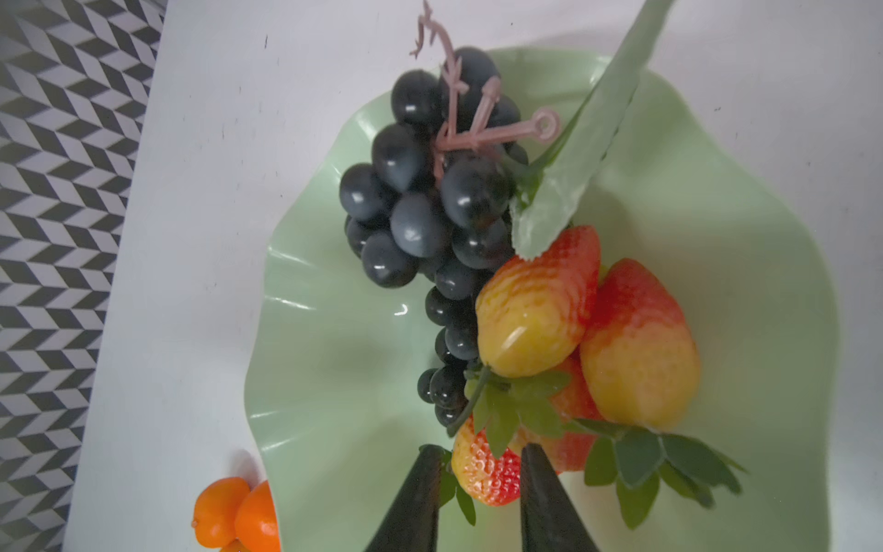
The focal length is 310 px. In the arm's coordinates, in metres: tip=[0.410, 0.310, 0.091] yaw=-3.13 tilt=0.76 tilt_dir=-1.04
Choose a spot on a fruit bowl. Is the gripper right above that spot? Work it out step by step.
Fruit bowl: pixel (311, 358)
Going straight down, the gripper lands at: (479, 445)
Error right in the image ≈ -0.110 m
Error up in the image ≈ 0.023 m
Image right, in the arm's axes = (cos(yaw), sin(yaw)) = (cos(-3.13), sin(-3.13)) = (-1.000, -0.012)
Image up, in the arm's axes = (-sin(yaw), cos(yaw)) = (0.012, -1.000)
Move = error right × image right + error up × image up = -0.110 × (-1.000, -0.012) + 0.023 × (0.012, -1.000) = (0.110, -0.022) m
Target = tip + move = (0.410, 0.310) + (0.110, -0.022) = (0.520, 0.288) m
Distance to move = √(0.110² + (-0.022)²) = 0.112 m
Lined up (within 0.02 m)? 0.112 ≥ 0.02, so no
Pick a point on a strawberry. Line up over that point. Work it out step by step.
Strawberry: pixel (485, 478)
Going straight down, the gripper lands at: (479, 445)
Error right in the image ≈ -0.006 m
Error up in the image ≈ -0.019 m
Image right, in the arm's axes = (cos(yaw), sin(yaw)) = (cos(-3.13), sin(-3.13)) = (-1.000, -0.012)
Image up, in the arm's axes = (-sin(yaw), cos(yaw)) = (0.012, -1.000)
Move = error right × image right + error up × image up = -0.006 × (-1.000, -0.012) + (-0.019) × (0.012, -1.000) = (0.006, 0.019) m
Target = tip + move = (0.410, 0.310) + (0.006, 0.019) = (0.416, 0.329) m
Distance to move = √(0.006² + 0.019²) = 0.01992 m
Already lined up (within 0.02 m)? 0.01992 < 0.02, so yes
